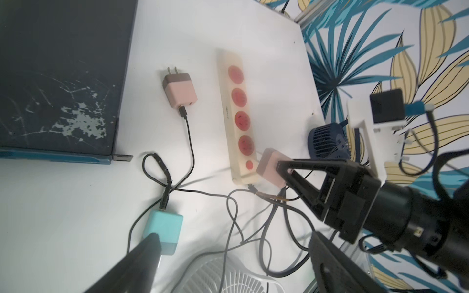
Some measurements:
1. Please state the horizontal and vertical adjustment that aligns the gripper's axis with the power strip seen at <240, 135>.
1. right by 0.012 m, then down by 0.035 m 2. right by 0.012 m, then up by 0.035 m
1
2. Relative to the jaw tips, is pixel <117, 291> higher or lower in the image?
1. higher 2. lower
2
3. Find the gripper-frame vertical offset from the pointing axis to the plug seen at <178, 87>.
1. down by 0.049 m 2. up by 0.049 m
2
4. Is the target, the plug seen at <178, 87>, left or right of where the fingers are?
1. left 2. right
1
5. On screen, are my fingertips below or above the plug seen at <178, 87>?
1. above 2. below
2
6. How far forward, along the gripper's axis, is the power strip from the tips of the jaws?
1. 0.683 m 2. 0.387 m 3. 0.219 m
3
